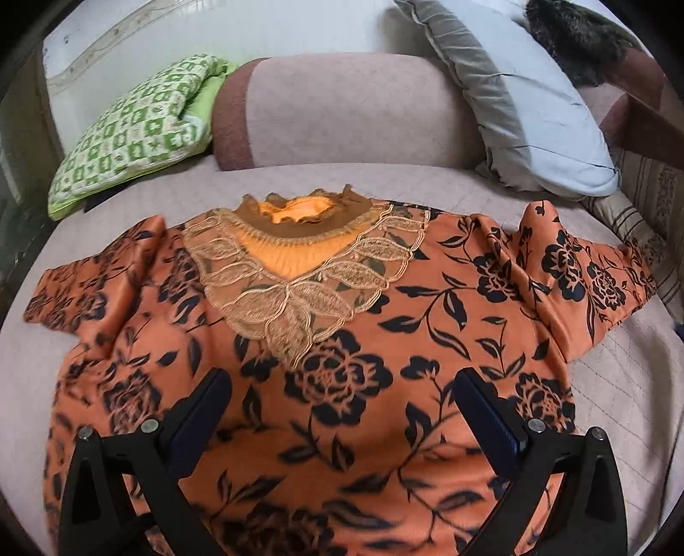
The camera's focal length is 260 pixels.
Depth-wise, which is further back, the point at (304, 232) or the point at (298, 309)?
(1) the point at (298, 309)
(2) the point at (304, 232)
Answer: 2
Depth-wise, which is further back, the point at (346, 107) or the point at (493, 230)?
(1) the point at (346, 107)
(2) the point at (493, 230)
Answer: 1
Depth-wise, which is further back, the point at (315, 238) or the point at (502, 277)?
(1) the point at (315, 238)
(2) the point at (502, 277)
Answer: 1
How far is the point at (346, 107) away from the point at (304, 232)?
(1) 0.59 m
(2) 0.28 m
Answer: 2
